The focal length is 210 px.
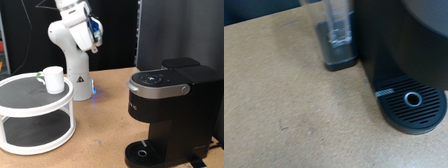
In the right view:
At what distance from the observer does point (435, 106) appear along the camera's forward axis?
0.38 m

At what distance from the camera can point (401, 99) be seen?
39.1 centimetres

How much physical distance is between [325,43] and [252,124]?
0.714 ft

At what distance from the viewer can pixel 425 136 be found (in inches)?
15.25

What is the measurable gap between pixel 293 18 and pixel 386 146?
37.3cm

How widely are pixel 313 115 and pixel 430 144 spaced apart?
0.22 meters

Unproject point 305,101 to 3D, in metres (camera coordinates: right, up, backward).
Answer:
(-0.070, -0.036, -0.439)

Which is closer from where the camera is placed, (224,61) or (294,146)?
(294,146)

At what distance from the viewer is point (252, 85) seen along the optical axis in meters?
0.47

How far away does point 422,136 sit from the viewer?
0.39 metres

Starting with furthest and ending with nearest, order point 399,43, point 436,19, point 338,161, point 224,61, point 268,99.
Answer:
point 224,61
point 268,99
point 338,161
point 399,43
point 436,19

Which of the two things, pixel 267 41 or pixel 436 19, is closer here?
pixel 436 19

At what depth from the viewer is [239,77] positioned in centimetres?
47.8

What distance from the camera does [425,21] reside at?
15.8cm

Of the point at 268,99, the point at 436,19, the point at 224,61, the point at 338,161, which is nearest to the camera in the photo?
the point at 436,19

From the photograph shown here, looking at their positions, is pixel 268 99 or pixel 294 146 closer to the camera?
pixel 294 146

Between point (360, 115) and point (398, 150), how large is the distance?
0.294 ft

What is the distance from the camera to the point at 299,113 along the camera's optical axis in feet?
1.41

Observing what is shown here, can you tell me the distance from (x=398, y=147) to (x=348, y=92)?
5.59 inches

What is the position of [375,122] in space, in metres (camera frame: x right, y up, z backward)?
(0.068, -0.073, -0.407)

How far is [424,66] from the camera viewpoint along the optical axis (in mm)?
197

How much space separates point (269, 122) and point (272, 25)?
247 mm

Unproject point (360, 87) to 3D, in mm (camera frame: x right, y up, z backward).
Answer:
(43, -8, -441)
